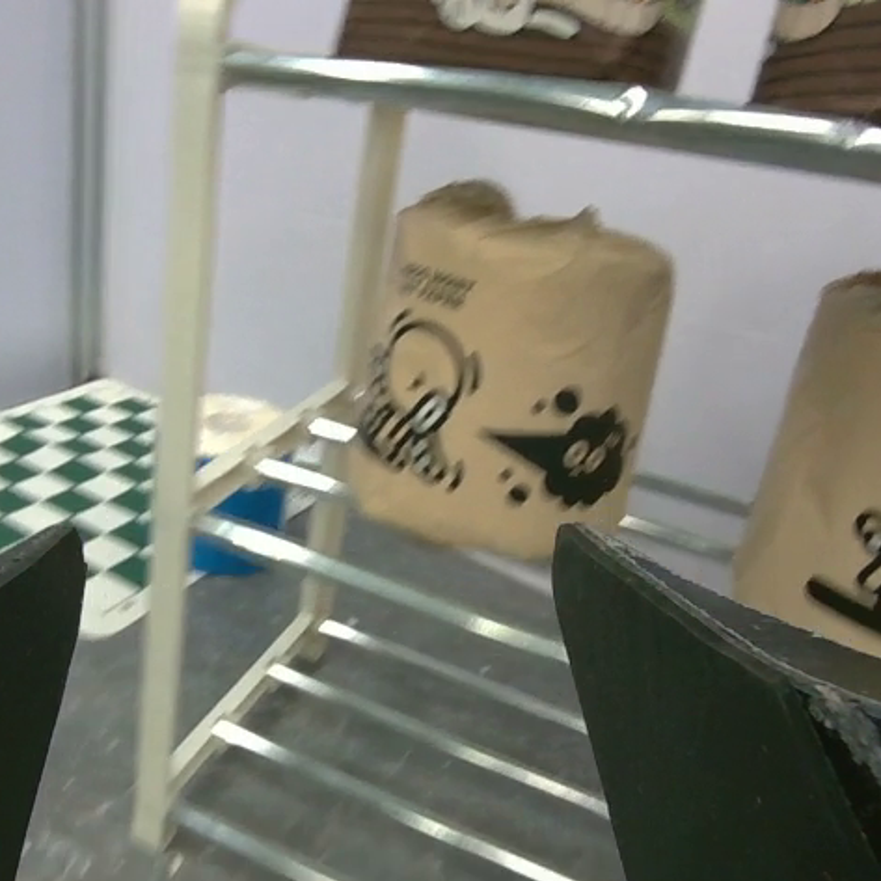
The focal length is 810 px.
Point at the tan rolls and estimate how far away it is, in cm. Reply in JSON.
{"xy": [509, 373], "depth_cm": 26.8}
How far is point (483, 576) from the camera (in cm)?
65.6
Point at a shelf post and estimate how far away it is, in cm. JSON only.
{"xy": [183, 373], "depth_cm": 28.6}
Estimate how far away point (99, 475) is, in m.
0.72
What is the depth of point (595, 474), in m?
0.29
